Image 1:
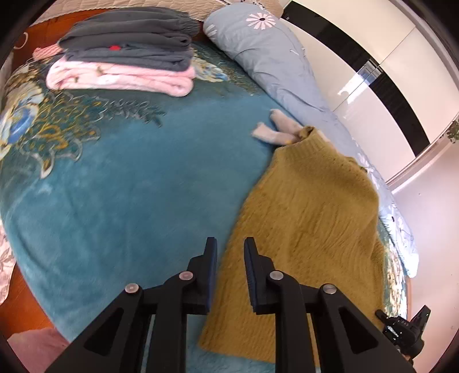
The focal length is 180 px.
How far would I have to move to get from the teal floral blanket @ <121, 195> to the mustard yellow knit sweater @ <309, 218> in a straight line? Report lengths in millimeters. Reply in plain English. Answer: Somewhere around 249 mm.
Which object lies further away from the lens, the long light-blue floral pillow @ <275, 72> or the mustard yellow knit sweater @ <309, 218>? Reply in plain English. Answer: The long light-blue floral pillow is more distant.
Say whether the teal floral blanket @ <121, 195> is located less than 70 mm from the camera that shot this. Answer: no
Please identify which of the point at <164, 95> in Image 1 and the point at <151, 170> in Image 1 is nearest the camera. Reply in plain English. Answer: The closer one is the point at <151, 170> in Image 1.
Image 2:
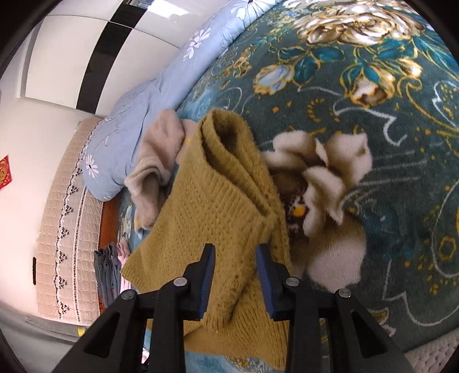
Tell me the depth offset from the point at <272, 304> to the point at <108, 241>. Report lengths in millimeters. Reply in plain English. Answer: The point at <108, 241> sits 886 mm further back.
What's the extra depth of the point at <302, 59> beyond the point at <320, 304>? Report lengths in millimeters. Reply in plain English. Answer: About 107 mm.
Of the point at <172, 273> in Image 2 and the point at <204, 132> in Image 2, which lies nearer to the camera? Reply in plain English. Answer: The point at <204, 132> in Image 2 is closer to the camera.
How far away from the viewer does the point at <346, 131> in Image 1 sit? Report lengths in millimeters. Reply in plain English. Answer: 864 mm, roughly.
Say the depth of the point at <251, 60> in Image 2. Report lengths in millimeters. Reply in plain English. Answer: 265 mm, roughly.
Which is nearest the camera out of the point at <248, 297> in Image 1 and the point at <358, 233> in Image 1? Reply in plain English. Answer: The point at <248, 297> in Image 1 is closest.
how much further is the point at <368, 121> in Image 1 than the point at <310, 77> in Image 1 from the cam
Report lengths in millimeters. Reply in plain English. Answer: The point at <368, 121> in Image 1 is 574 mm farther back.
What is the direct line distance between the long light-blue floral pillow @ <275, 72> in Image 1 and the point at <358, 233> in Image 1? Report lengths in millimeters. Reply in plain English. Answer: It's about 653 mm.
